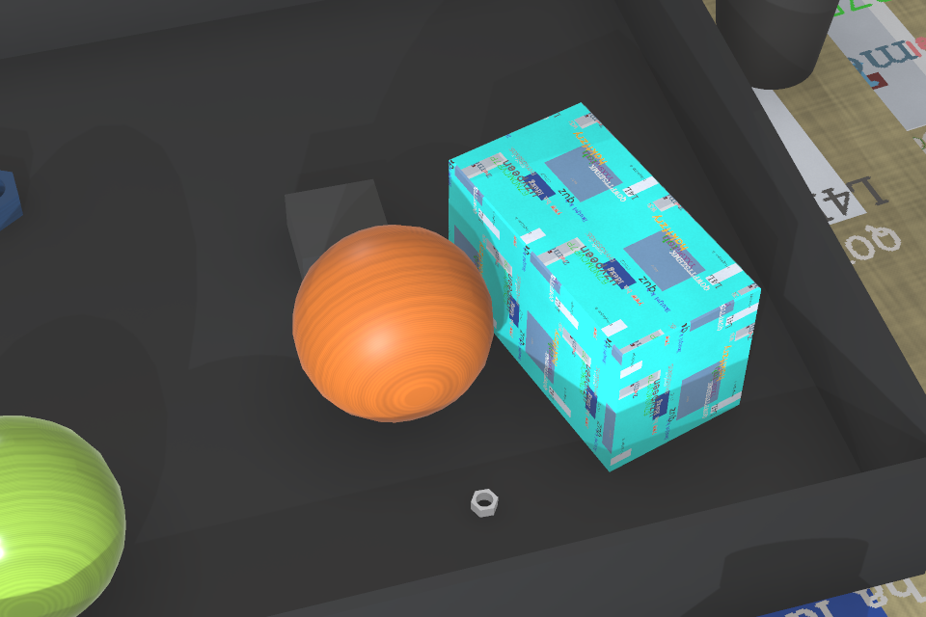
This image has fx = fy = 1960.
Of point [167, 154] and the nut at [484, 496], the one sitting further away is point [167, 154].
The distance between the lens and the box at [603, 283] is 76.2cm.
Looking through the camera, point [449, 102] is about 93.7cm away.
Checking point [603, 168] against point [634, 119], the one with less depth is point [603, 168].
The camera's distance to point [48, 298] comes out to 85.3cm.
The distance from the camera to point [47, 371] is 82.7cm.
In this image, the depth of point [782, 361] is roughly 83.4cm.
